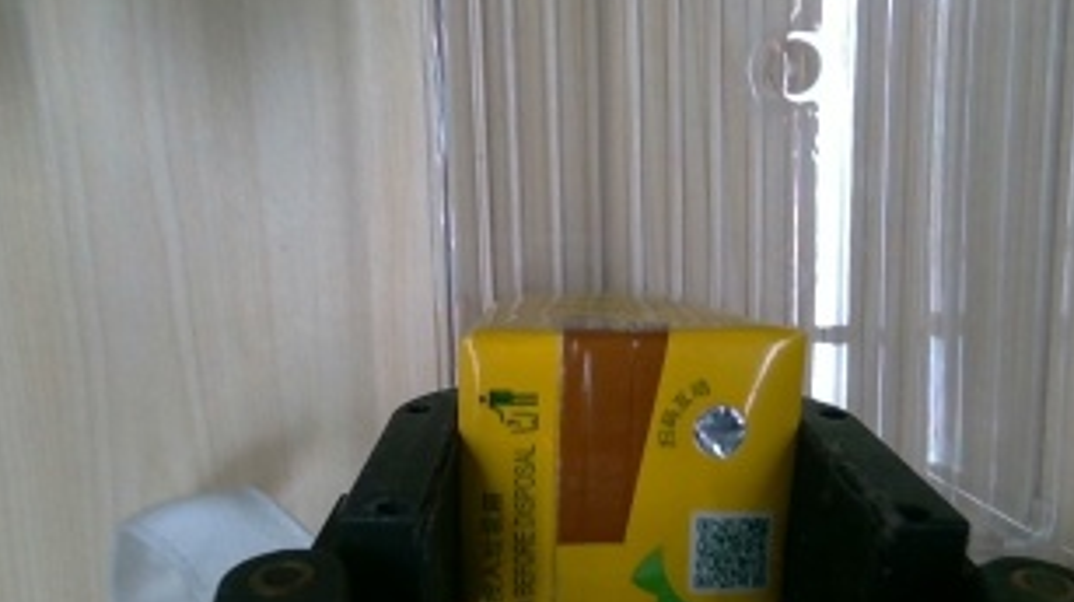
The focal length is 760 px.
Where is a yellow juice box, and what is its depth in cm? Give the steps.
Pixel: (627, 397)
Opposite edges: (467, 554), (781, 554)
Span in pixels = 781 − 467 = 314 px
Actual span ≈ 3.6 cm
Depth = focal length × actual span / span in pixels = 760 × 3.6 / 314 = 8.7 cm
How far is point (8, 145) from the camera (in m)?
0.196
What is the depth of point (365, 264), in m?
0.199
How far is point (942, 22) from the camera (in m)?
0.189
